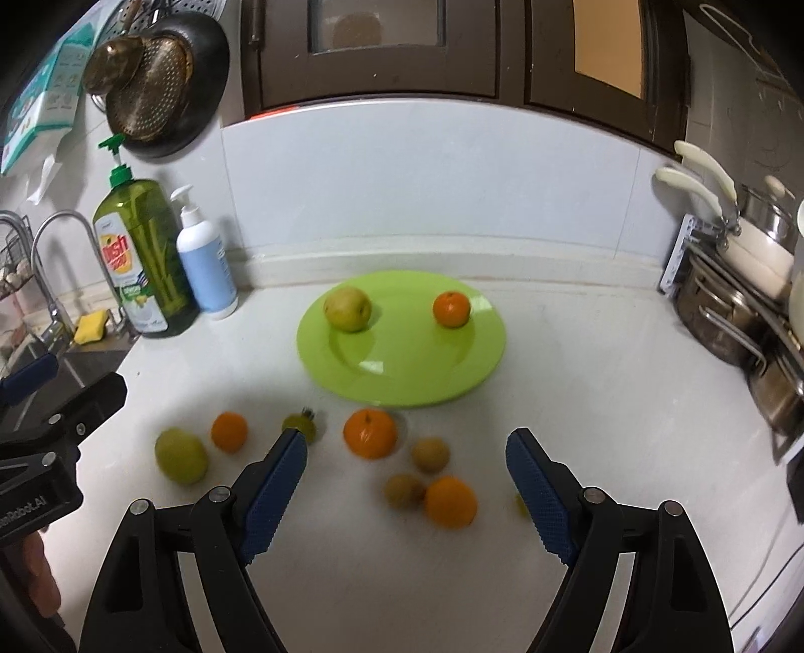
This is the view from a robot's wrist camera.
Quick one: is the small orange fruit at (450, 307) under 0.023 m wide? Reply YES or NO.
NO
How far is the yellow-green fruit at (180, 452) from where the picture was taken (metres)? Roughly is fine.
Estimated at 0.18 m.
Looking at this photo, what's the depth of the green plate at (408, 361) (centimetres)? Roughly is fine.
About 31 cm.
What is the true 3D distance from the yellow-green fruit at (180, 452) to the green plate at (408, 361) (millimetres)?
Around 228 mm.
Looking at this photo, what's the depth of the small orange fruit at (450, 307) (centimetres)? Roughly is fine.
Its depth is about 33 cm.
